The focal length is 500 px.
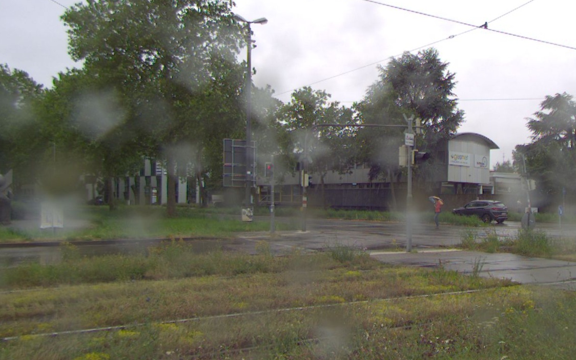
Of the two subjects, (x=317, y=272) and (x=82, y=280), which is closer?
(x=82, y=280)

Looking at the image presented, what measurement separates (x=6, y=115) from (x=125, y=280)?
5401 centimetres

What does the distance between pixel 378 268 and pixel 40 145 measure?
51130 mm

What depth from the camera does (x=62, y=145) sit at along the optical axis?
40990mm

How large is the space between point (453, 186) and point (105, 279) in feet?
186

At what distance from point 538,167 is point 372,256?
147 feet

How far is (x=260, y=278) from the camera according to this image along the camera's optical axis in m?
8.81

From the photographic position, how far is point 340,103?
5750 cm

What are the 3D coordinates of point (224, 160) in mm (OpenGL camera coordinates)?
(-3516, 1045, -29408)

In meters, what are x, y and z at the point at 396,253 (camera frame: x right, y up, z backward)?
(2.84, -1.82, -12.84)

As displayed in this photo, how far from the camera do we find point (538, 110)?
7164 centimetres

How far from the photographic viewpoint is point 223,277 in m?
8.81

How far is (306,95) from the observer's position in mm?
57064

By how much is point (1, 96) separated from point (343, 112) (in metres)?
43.8

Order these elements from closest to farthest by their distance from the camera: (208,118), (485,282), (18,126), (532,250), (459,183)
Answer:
(485,282) → (532,250) → (208,118) → (18,126) → (459,183)

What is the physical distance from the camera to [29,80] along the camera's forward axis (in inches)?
2797

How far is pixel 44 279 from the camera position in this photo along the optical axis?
897 centimetres

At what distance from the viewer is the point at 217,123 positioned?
125ft

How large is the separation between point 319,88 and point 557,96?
4034 centimetres

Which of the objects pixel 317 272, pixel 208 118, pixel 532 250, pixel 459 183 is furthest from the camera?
pixel 459 183

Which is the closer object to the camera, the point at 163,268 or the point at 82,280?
the point at 82,280

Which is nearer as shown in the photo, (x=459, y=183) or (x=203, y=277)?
(x=203, y=277)

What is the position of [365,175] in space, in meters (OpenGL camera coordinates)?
(10.51, 0.59, -67.11)
